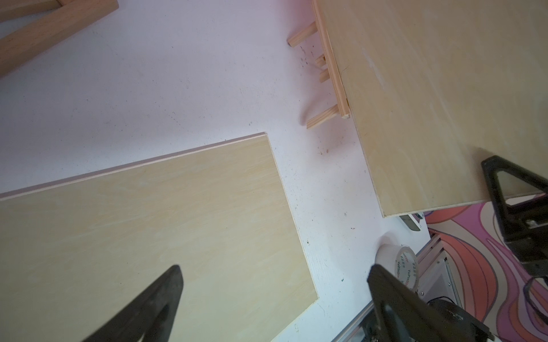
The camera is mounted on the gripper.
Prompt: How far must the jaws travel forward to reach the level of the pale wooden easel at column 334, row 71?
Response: Close to 0.308 metres.

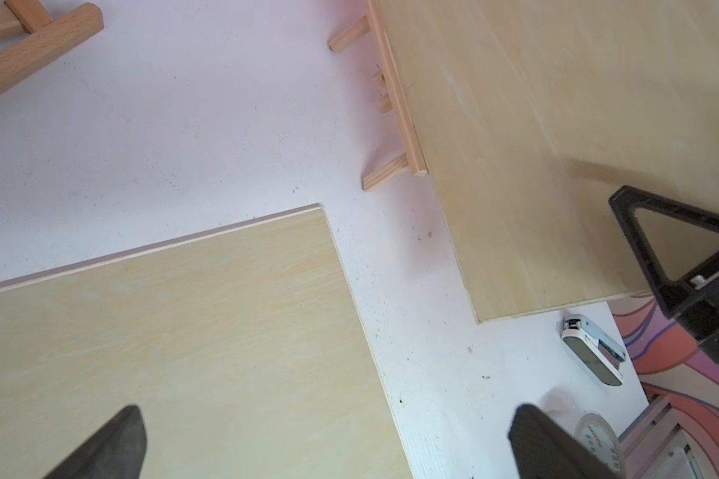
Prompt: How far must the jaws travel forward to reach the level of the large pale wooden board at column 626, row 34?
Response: Close to 0.246 metres.

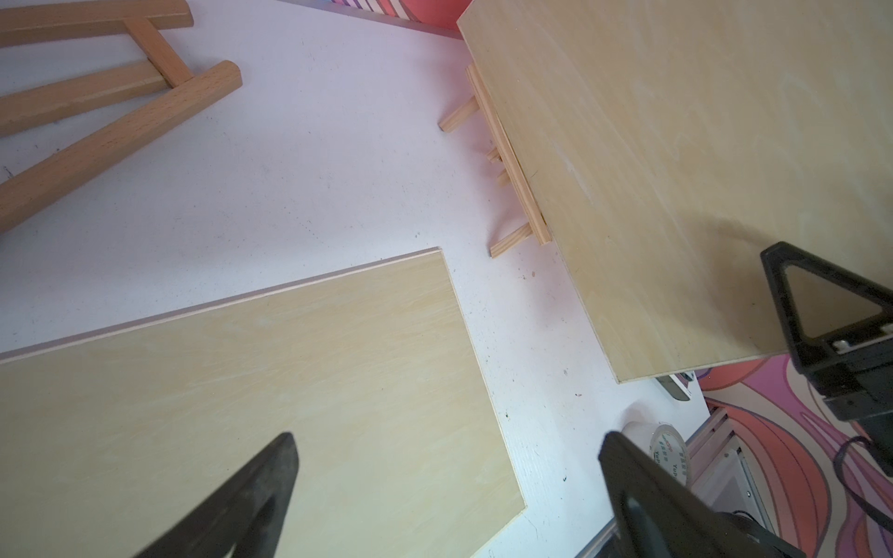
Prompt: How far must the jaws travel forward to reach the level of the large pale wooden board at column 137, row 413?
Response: Close to 0.102 metres.

